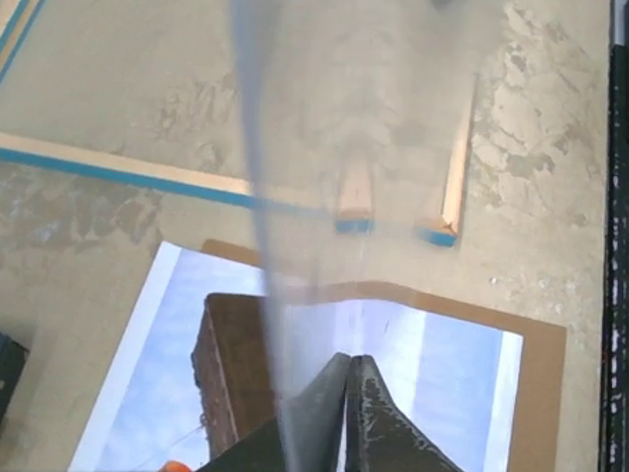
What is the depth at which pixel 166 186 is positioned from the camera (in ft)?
1.736

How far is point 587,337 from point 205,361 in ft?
1.007

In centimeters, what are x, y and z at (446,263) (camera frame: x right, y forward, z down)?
(11.2, 50.8, 2.3)

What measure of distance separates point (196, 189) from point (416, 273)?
197 mm

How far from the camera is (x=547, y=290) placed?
500mm

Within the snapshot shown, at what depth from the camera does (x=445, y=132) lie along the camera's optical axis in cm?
55.2

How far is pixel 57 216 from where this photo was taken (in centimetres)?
51.4

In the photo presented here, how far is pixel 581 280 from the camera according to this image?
505 mm

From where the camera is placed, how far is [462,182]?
0.524m

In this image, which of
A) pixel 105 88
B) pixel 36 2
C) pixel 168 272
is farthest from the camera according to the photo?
pixel 36 2

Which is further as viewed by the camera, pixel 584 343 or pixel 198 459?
pixel 584 343

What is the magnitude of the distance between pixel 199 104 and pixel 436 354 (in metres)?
0.307

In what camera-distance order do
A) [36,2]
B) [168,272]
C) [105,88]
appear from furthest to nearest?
[36,2], [105,88], [168,272]

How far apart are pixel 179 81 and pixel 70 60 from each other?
100 mm

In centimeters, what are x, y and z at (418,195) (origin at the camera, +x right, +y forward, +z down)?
(9.1, 52.4, -3.5)

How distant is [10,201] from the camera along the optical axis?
0.519m

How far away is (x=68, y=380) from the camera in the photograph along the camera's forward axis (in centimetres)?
45.5

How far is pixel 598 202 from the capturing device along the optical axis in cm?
54.2

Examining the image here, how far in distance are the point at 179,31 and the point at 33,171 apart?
0.191 m

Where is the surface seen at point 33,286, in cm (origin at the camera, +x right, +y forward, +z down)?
(-21.2, 48.6, 3.9)

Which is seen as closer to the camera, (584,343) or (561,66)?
(584,343)

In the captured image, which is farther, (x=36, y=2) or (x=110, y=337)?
(x=36, y=2)

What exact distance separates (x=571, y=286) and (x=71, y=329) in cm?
40.3
